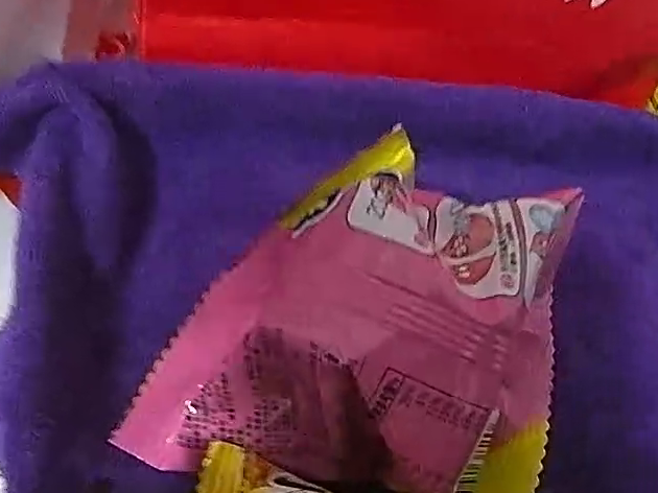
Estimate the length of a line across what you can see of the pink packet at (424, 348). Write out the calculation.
Physical size: about 7.9 cm
Edge pixels: (221, 277), (549, 393)
Apparent size = sqrt((549 - 221)^2 + (393 - 277)^2) = 348 px
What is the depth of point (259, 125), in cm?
20.4
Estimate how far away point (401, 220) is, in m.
0.132
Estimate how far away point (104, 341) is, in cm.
16.3
